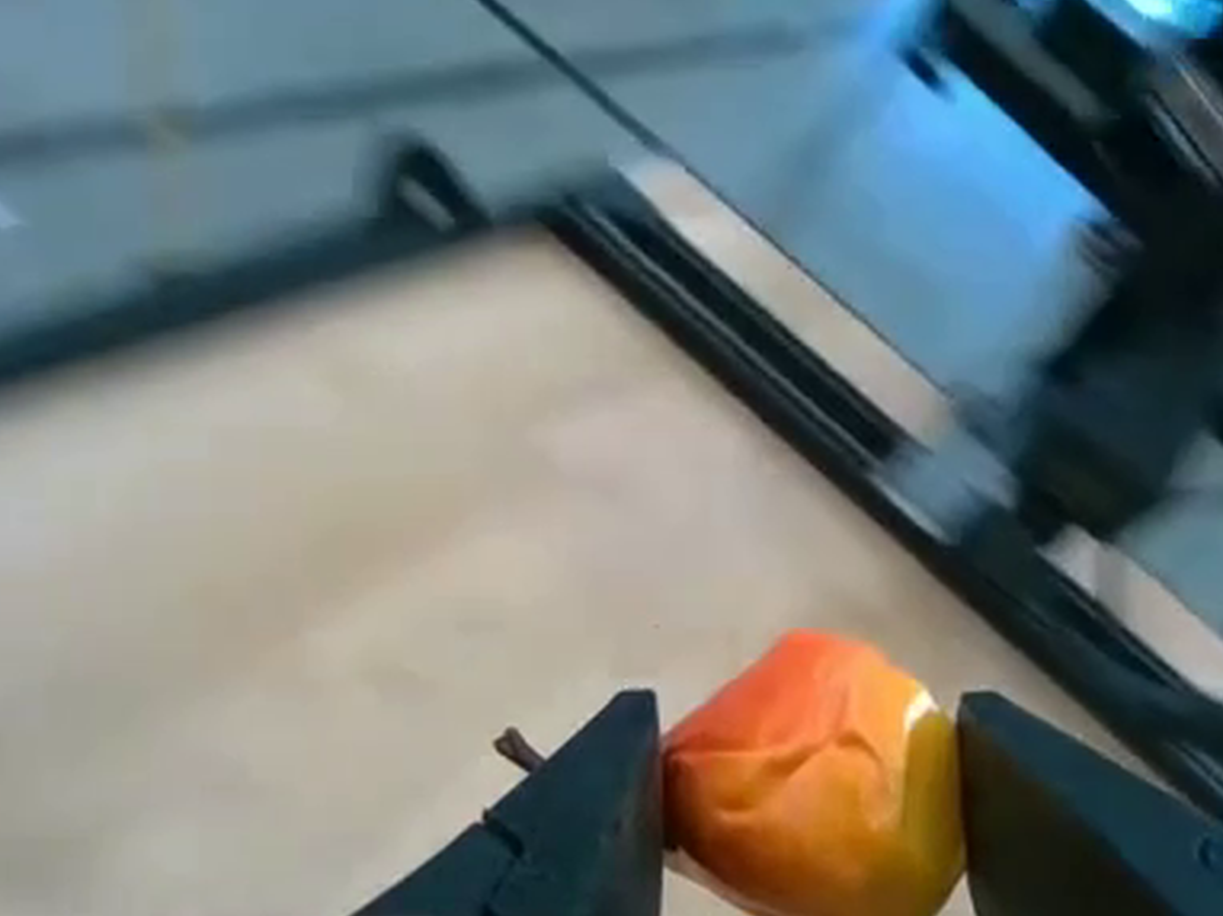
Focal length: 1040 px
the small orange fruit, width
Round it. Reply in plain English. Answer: The breadth of the small orange fruit is about 3 centimetres.
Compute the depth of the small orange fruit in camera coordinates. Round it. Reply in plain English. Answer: The scene depth at the small orange fruit is 9 centimetres.
